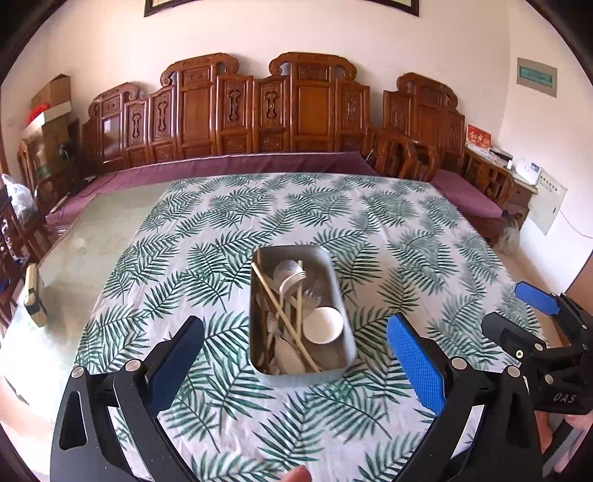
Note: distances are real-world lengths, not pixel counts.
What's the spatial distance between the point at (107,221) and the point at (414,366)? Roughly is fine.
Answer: Around 30 inches, point to point.
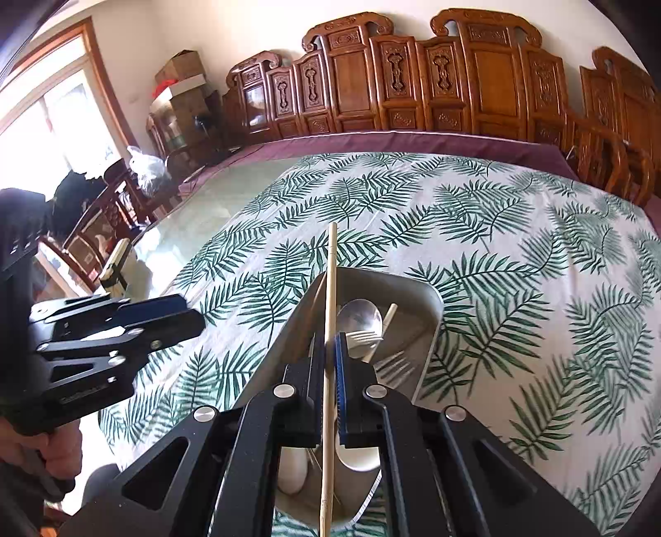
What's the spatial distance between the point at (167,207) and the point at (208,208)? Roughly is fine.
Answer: Around 47 inches, point to point.
